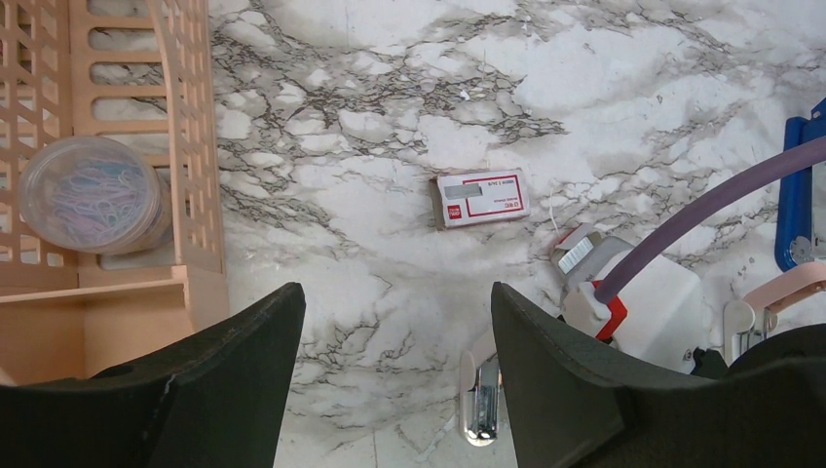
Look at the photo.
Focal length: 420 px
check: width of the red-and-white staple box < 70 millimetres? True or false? true
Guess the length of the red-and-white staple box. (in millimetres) roughly 70 millimetres
